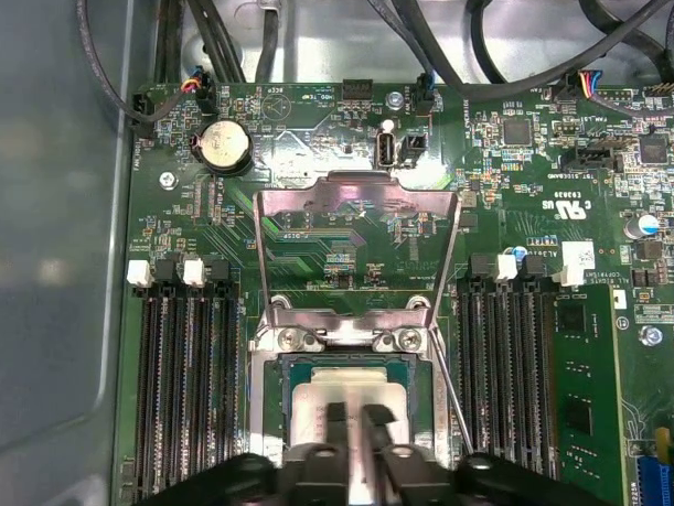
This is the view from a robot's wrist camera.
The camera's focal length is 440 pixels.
green module in view:
yes
the case wall near (45, 264) range from camera (metres):
0.130
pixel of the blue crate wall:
not in view
